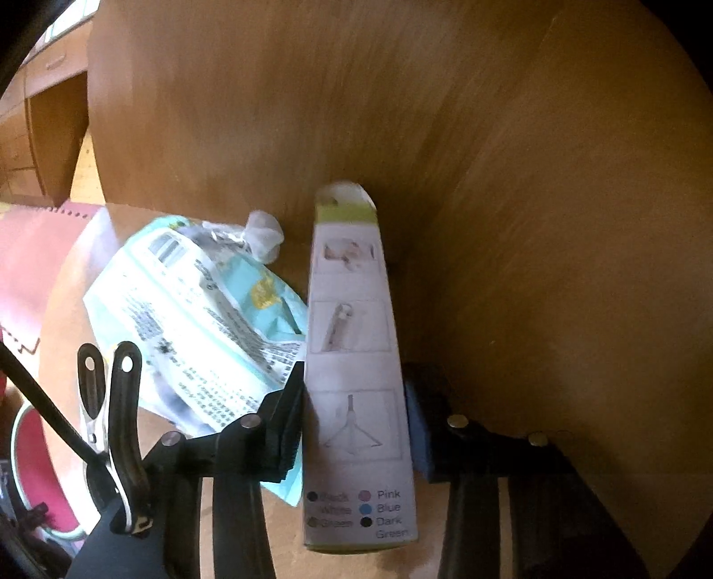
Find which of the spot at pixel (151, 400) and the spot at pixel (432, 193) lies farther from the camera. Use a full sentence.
Of the two, the spot at pixel (151, 400) and the spot at pixel (432, 193), the farther is the spot at pixel (432, 193).
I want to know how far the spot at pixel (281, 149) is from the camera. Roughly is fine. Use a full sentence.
The spot at pixel (281, 149) is at a depth of 19 cm.
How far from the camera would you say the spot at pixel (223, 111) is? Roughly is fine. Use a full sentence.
The camera's distance to the spot at pixel (223, 111) comes out to 16 cm.
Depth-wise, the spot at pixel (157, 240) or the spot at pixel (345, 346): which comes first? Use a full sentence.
Comparing the spot at pixel (157, 240) and the spot at pixel (345, 346), the smaller distance from the camera belongs to the spot at pixel (345, 346).
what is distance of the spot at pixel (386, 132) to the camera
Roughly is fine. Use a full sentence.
The spot at pixel (386, 132) appears at a camera distance of 18 cm.
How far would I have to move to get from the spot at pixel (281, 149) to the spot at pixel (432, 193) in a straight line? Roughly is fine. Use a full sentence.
The distance of the spot at pixel (281, 149) from the spot at pixel (432, 193) is about 13 cm.
